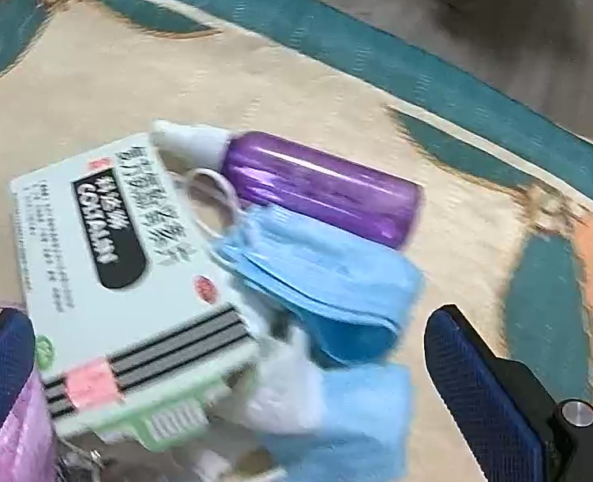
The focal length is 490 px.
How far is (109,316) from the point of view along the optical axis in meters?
0.15

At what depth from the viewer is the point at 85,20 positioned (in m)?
0.24

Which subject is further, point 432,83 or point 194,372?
point 432,83

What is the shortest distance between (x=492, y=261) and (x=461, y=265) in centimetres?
1.8

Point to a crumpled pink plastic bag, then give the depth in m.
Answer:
(15, 471), 0.131 m

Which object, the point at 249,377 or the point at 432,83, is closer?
the point at 249,377

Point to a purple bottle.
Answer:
(315, 186)

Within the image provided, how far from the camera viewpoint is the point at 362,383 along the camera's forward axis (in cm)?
17.9

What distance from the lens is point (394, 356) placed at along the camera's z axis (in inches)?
8.41

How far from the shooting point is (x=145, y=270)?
0.541 feet

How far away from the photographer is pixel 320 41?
0.839 ft

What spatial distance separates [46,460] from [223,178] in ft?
0.45

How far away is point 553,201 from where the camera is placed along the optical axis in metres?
0.25

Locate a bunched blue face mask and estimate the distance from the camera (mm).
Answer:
(323, 289), 184 mm

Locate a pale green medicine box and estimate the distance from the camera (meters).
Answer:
(125, 265), 0.166 meters

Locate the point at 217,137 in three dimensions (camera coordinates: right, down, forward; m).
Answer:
(-0.035, -0.046, 0.210)

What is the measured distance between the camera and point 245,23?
25.3 centimetres

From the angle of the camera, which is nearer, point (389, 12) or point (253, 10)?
point (253, 10)

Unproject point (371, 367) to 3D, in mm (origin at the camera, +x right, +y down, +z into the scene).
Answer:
(30, 49, 184)

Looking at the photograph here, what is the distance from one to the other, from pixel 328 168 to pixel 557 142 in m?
0.15
